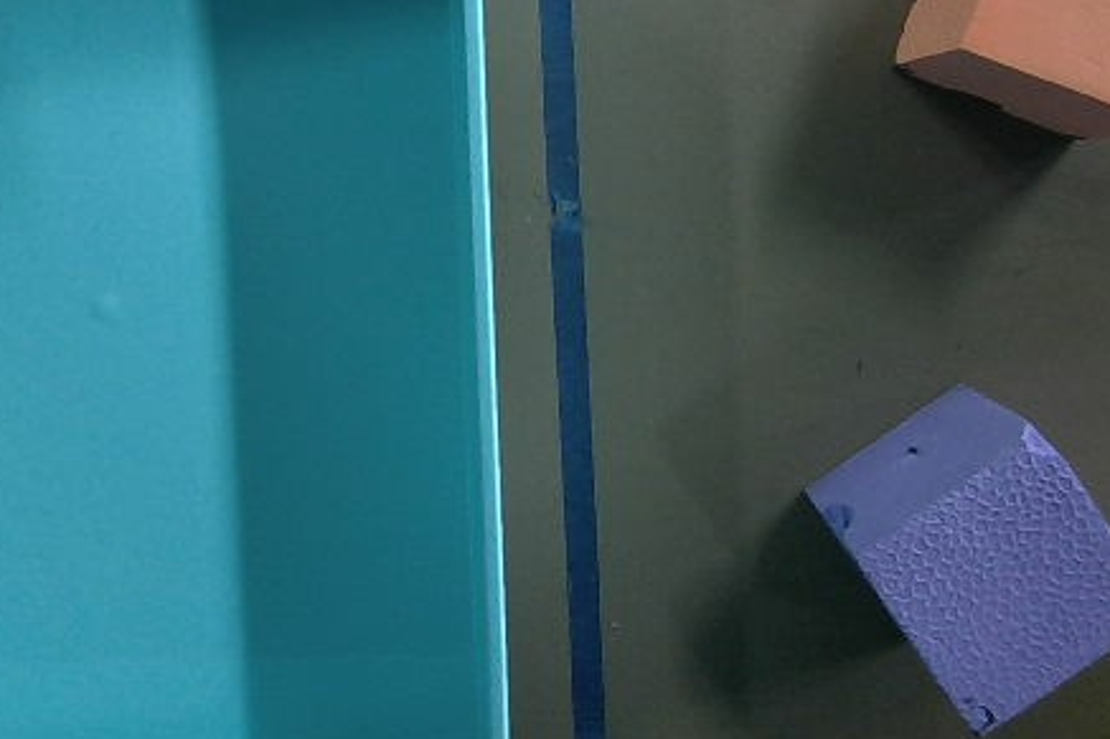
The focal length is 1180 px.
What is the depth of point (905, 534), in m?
0.310
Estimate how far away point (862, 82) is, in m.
0.361
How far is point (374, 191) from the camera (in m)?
0.361
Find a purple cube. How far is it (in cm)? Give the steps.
Position in the image: (963, 519)
Edges: (893, 616), (1080, 485)
Size in the image = sqrt((1080 - 893)^2 + (616 - 485)^2) = 228 px
Actual size ≈ 5.9 cm
Distance from the camera = focal length * actual size / size in the image = 1180 * 5.9 / 228 = 30.5 cm
